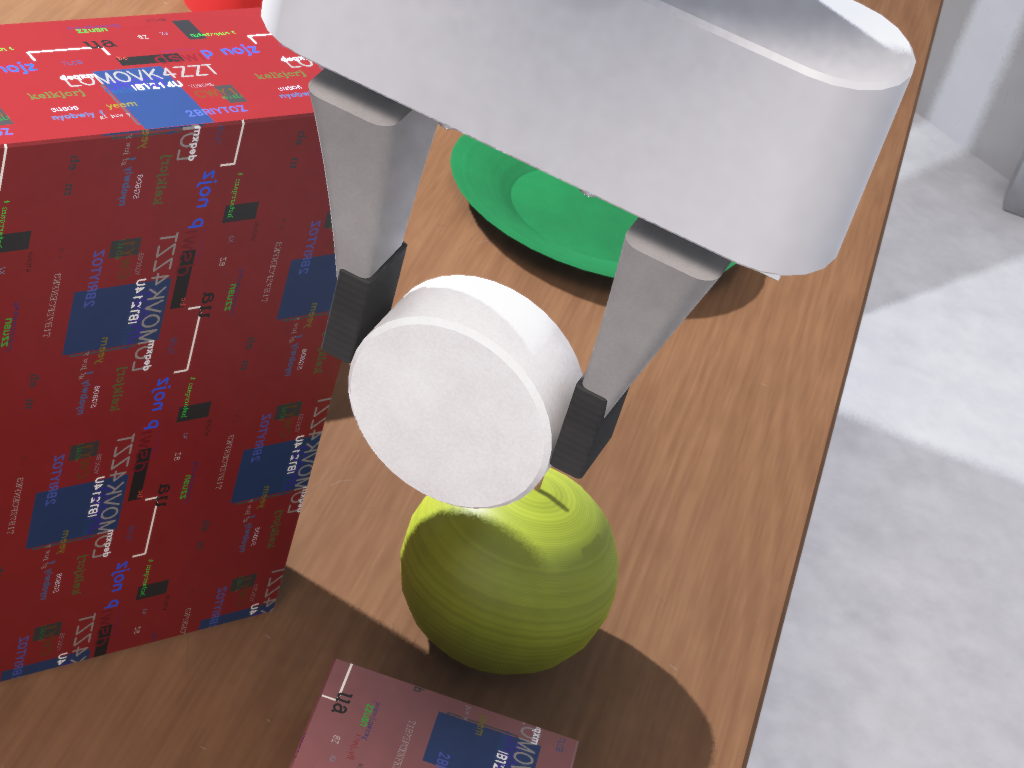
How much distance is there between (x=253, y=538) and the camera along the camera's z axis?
2.502 ft

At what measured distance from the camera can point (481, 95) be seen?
46.5cm

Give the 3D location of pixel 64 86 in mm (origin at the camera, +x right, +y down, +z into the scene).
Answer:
(-126, -84, 634)

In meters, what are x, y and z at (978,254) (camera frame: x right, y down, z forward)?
(0.647, -0.180, 3.118)

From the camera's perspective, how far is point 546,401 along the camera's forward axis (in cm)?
51.3

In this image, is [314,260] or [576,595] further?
[576,595]

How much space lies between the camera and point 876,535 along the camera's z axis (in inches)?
97.89

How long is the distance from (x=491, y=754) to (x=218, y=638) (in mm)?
113

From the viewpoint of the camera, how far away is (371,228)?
1.655ft

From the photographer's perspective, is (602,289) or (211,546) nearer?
(211,546)

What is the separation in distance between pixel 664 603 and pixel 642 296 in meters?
0.396

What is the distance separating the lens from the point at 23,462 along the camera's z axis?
26.60 inches

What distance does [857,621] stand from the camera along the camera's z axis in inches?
92.40

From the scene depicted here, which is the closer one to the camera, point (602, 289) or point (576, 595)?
point (576, 595)

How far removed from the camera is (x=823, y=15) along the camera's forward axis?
1.468 feet

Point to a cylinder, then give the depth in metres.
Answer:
[464, 391], 0.518 metres

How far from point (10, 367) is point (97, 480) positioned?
0.063 m

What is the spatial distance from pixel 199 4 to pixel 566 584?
0.504 meters
